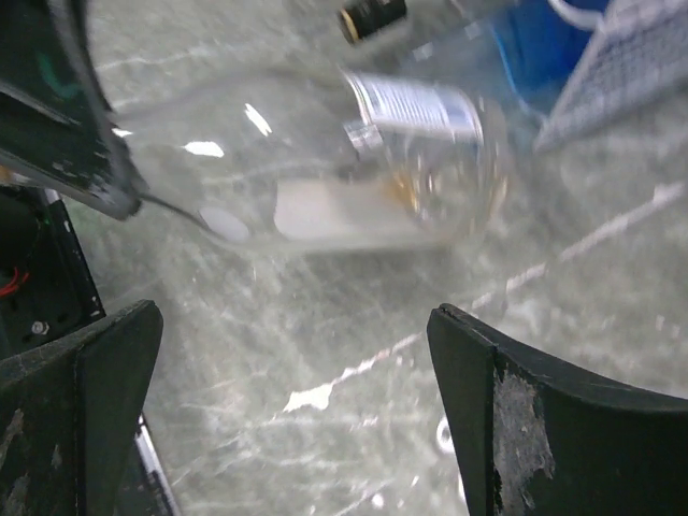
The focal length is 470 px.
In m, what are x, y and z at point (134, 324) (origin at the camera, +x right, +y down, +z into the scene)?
(-0.058, 0.018, 0.125)

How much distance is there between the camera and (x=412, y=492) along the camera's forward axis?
12.64 inches

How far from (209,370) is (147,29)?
33.0 centimetres

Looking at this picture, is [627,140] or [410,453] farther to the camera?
[627,140]

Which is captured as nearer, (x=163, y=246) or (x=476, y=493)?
(x=476, y=493)

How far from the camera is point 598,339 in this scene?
33.0 centimetres

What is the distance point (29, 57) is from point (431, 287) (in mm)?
278

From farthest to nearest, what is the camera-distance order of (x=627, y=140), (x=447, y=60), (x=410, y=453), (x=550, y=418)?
(x=447, y=60), (x=627, y=140), (x=410, y=453), (x=550, y=418)

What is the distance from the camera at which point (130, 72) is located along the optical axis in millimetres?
426

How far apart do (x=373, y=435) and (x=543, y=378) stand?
26.9 centimetres

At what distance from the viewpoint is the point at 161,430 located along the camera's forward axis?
13.75 inches

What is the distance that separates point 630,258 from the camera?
13.38 inches

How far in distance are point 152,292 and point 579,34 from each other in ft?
1.215

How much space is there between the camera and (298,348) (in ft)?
1.153

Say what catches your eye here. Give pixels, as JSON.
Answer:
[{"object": "bottle", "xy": [331, 177]}]

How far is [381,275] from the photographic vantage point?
0.357 m

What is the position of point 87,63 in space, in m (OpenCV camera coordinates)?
(-0.096, -0.072, 0.166)

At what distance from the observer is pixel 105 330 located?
111mm
